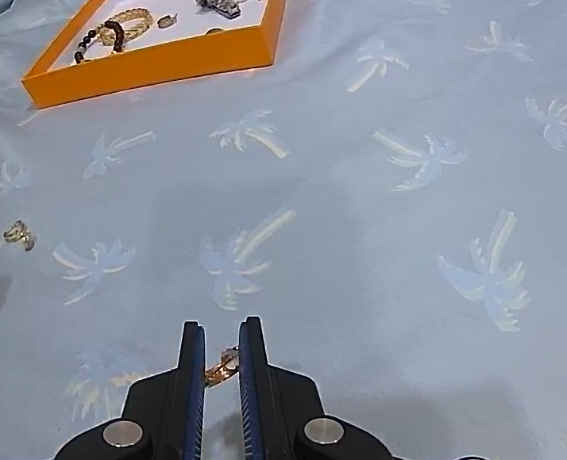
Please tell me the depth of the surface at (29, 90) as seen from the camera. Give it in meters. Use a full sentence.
The range from the camera to the surface at (29, 90) is 0.350m.

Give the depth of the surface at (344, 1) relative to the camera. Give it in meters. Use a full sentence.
Measured from the camera, the surface at (344, 1) is 0.352m away.

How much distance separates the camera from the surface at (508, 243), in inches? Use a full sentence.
From where the picture was taken, the surface at (508, 243) is about 7.4in away.

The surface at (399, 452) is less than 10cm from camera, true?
Nope

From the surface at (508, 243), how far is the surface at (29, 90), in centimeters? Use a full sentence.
distance from the surface at (508, 243) to the surface at (29, 90) is roughly 35.9cm

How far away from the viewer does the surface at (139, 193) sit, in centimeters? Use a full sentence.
The z-distance from the camera to the surface at (139, 193) is 26.0cm.

